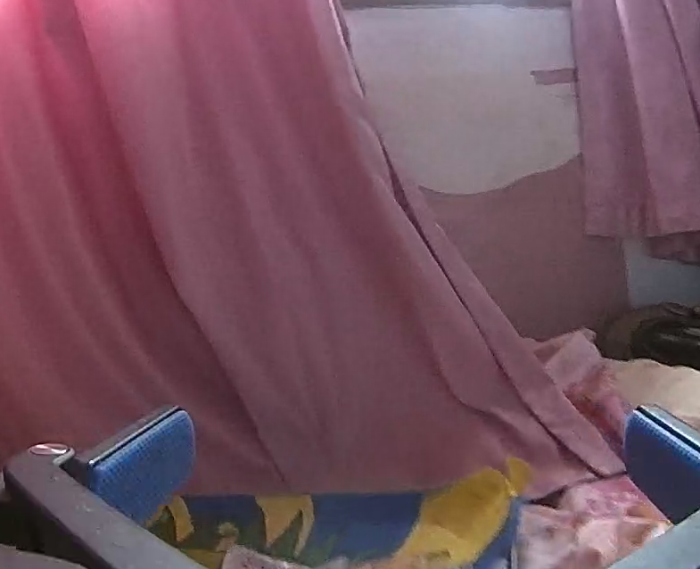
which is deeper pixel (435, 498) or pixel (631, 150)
pixel (631, 150)

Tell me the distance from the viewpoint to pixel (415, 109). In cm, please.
81.7 centimeters

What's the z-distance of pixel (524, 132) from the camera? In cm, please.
84.8 centimeters

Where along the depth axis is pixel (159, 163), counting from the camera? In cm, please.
65.2 centimeters

